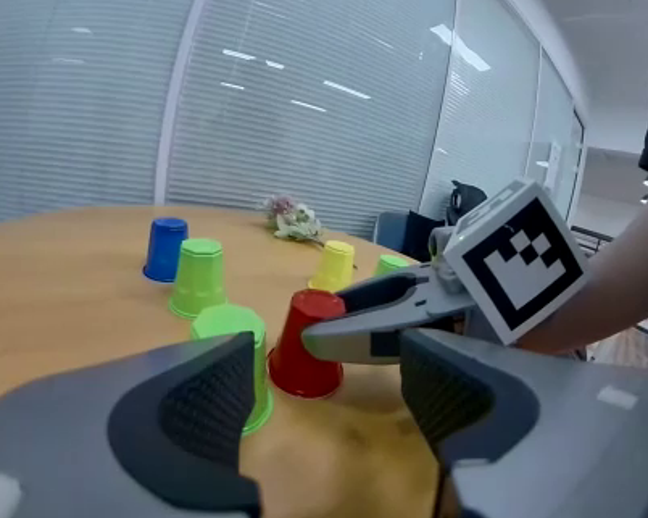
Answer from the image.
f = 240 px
camera-to-point at (382, 300) distance: 0.23m
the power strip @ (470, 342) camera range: Not in this picture
the green cup @ (229, 326) depth (from camera): 0.16m
